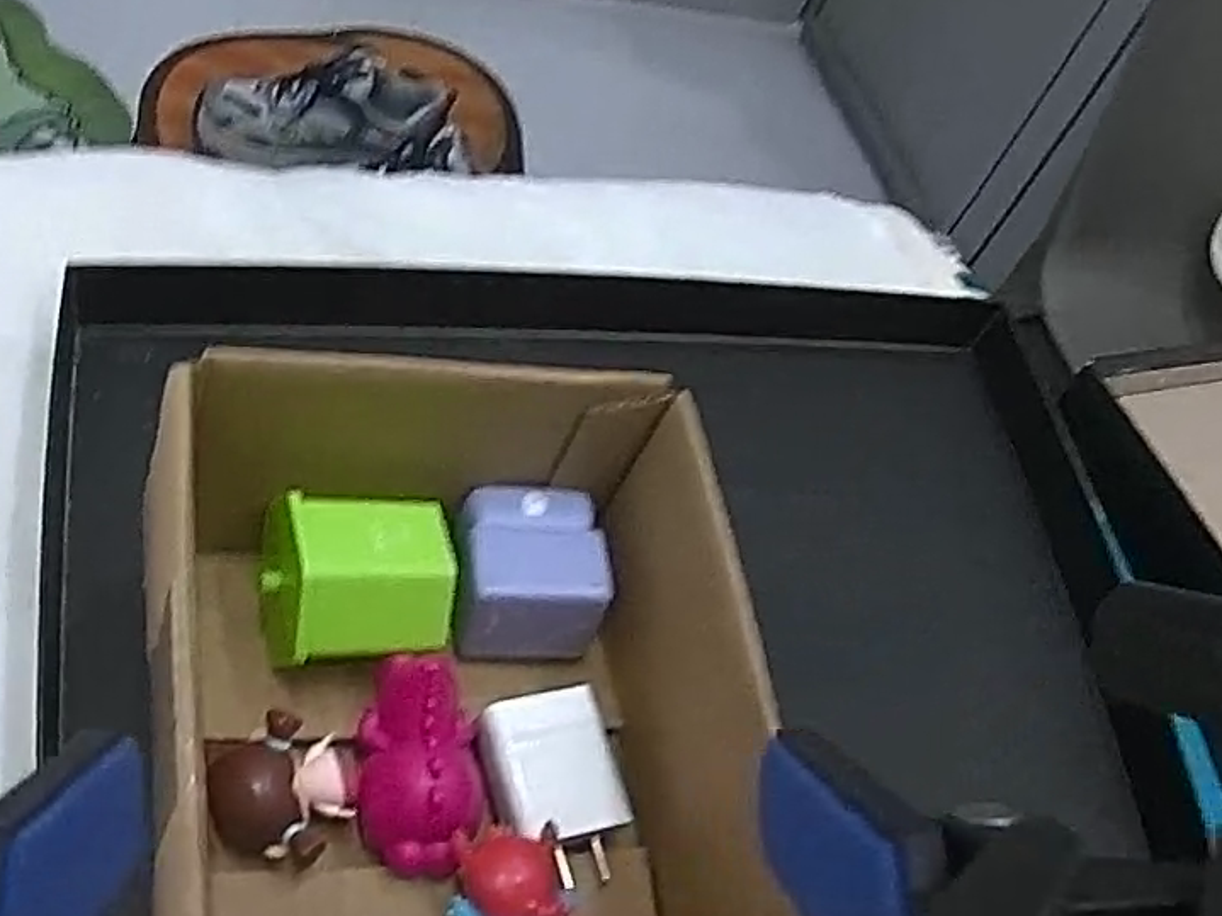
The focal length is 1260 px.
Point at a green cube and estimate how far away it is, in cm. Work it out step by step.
Position in the image: (359, 578)
Edge pixels: (255, 577), (458, 577)
Apparent span = 458 − 255 = 203 px
True span ≈ 6.4 cm
Depth = focal length × true span / apparent span = 1260 × 6.4 / 203 = 39.7 cm
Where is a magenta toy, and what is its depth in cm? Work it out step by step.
Position in the image: (418, 736)
Edge pixels: (422, 655), (422, 877)
Apparent span = 877 − 655 = 222 px
True span ≈ 6.8 cm
Depth = focal length × true span / apparent span = 1260 × 6.8 / 222 = 38.6 cm
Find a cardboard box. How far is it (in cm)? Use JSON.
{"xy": [733, 643], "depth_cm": 34.9}
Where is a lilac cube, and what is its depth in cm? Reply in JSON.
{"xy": [532, 570], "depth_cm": 40.0}
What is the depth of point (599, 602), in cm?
39.8
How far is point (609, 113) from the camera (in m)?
1.468
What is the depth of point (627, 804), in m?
0.382
